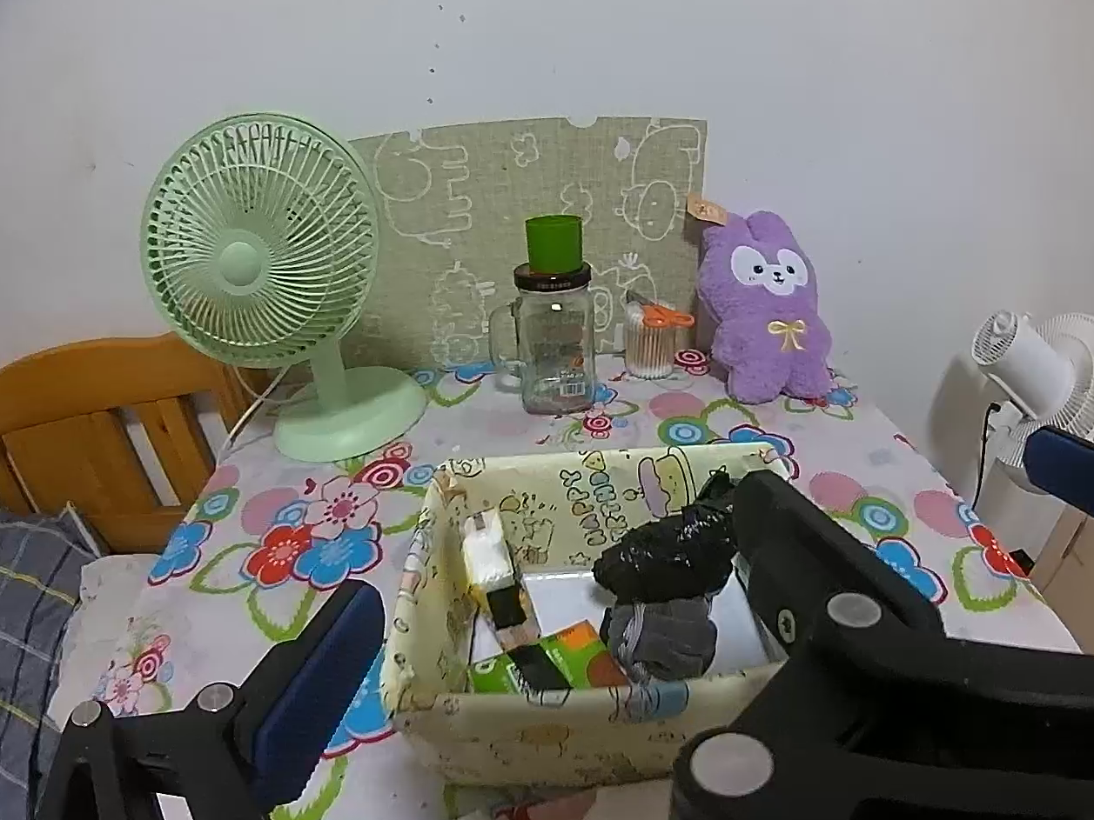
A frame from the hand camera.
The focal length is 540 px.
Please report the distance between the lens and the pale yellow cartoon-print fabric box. 30 cm
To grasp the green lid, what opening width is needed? 5 cm
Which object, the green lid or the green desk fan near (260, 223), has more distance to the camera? the green lid
